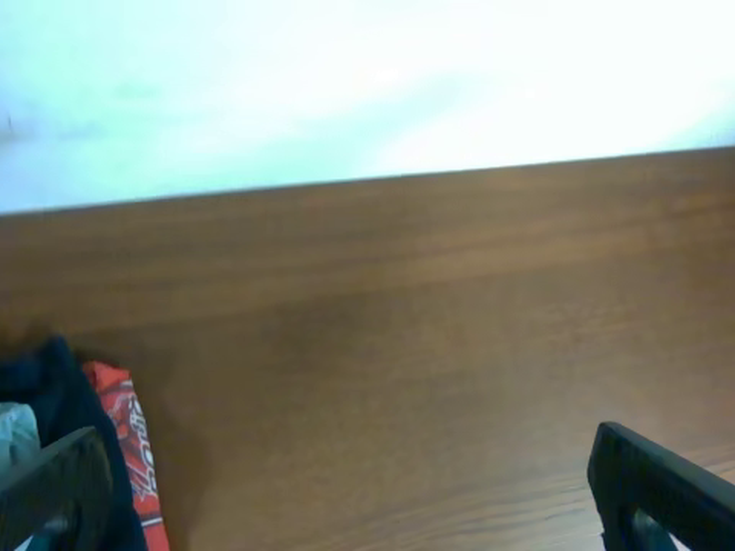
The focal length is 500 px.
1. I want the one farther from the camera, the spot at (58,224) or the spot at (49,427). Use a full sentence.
Between the spot at (58,224) and the spot at (49,427), the greater distance from the camera belongs to the spot at (58,224).
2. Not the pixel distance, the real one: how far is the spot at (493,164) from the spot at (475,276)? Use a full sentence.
As the crow flies, the spot at (493,164) to the spot at (475,276) is 16.6 centimetres.
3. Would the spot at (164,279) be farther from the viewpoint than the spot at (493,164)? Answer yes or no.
No.
